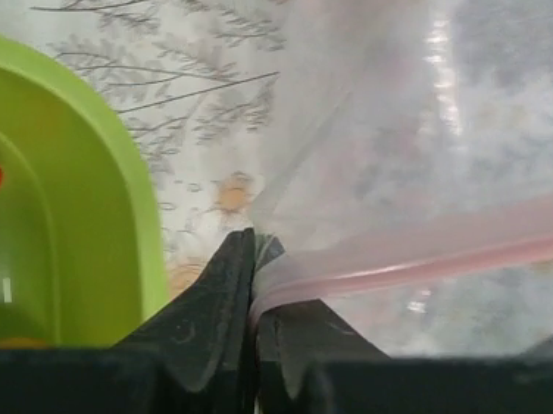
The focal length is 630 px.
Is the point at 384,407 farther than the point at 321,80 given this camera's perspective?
No

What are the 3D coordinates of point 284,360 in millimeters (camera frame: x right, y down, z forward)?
(1, 18, 76)

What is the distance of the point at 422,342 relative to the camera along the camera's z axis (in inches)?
14.84

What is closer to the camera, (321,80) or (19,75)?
(19,75)

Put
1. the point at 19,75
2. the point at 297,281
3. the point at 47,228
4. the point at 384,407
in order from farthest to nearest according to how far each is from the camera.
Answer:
the point at 47,228, the point at 19,75, the point at 297,281, the point at 384,407

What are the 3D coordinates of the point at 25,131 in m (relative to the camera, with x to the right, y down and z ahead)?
(-0.085, -0.026, 0.211)

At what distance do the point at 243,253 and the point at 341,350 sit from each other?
49mm

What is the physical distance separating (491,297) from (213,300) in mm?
340

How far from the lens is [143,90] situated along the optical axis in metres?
0.271

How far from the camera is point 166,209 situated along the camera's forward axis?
0.924ft

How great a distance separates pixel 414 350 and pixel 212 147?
6.95 inches

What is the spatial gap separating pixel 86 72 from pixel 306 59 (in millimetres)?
111

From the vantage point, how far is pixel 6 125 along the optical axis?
21.3cm

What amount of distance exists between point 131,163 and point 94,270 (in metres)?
0.050

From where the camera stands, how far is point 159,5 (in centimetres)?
27.0

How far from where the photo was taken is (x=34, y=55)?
170 mm

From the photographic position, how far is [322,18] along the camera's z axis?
31.3 centimetres

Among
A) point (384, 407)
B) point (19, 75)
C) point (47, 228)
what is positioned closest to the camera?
point (384, 407)

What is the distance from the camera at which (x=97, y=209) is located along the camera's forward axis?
0.679ft

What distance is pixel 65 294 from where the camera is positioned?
24.0cm

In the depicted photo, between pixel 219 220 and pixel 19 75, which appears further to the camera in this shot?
pixel 219 220

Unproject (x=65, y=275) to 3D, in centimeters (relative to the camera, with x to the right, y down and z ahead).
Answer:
(-8.0, 2.6, 23.8)

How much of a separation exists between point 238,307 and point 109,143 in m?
0.101
